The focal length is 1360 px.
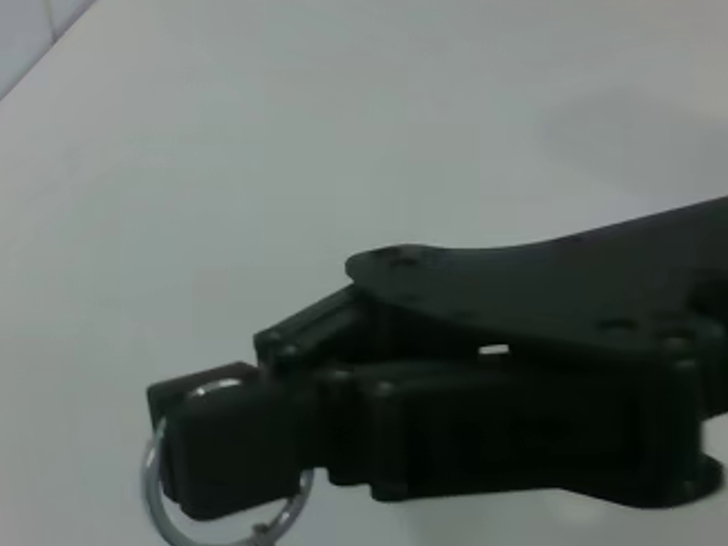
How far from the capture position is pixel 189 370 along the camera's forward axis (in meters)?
0.484

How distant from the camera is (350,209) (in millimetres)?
543

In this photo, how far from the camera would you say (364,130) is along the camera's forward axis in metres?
0.574

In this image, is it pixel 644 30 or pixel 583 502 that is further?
pixel 644 30

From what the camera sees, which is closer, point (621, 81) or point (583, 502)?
point (583, 502)

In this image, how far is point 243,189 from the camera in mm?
549

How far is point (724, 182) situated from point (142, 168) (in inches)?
9.10

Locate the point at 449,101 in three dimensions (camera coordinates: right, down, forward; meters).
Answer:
(0.035, -0.072, 0.587)

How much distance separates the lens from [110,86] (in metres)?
0.588

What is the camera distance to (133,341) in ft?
1.617

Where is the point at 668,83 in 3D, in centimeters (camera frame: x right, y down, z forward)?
(12.7, -7.9, 59.9)

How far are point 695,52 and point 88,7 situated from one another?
0.267 m

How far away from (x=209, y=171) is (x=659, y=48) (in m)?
0.206

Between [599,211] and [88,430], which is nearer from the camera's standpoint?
[88,430]

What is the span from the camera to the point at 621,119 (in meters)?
0.582

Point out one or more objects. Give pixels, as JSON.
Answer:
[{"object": "silver ring", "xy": [198, 533]}]

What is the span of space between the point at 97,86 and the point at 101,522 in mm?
222

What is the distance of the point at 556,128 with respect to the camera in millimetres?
578
